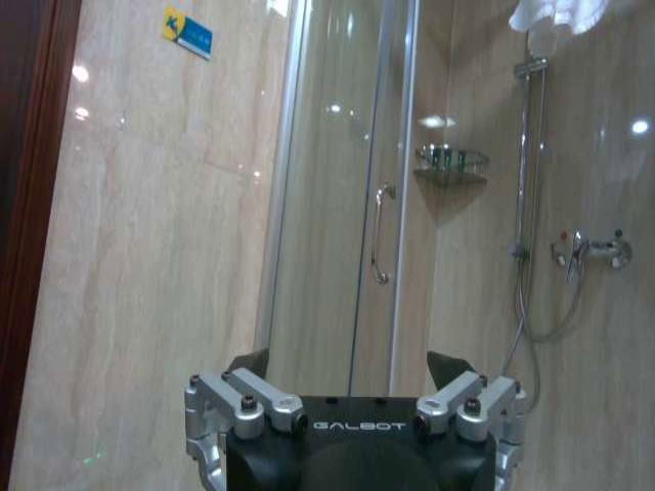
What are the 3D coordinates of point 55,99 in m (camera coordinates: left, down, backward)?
(0.581, -0.230, -0.691)

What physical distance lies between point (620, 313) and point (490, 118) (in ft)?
2.417

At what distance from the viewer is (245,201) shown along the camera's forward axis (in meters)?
0.968

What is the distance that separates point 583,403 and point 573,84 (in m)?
0.838

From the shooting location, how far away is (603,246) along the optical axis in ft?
3.479

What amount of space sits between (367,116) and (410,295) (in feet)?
2.725

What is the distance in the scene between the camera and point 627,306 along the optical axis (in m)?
1.017

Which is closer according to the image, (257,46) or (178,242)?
(178,242)

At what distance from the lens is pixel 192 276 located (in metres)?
0.877

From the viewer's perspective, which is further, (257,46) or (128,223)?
(257,46)

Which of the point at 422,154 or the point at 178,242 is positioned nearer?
the point at 178,242

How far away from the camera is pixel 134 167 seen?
79.5cm

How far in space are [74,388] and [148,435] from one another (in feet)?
0.612

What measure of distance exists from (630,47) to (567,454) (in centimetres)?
102.3

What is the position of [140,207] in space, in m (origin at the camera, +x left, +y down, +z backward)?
(0.467, -0.072, -0.803)

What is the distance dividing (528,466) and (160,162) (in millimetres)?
1359

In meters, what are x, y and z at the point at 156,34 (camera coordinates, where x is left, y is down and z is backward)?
(0.442, -0.396, -0.824)

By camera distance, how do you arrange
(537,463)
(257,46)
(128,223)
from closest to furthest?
1. (128,223)
2. (257,46)
3. (537,463)

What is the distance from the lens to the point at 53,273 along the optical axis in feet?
2.306

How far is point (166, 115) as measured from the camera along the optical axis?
83.8 cm

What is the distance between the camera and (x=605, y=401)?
1025mm

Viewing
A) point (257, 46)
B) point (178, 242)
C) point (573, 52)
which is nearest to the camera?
point (178, 242)

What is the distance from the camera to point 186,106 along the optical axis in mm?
868
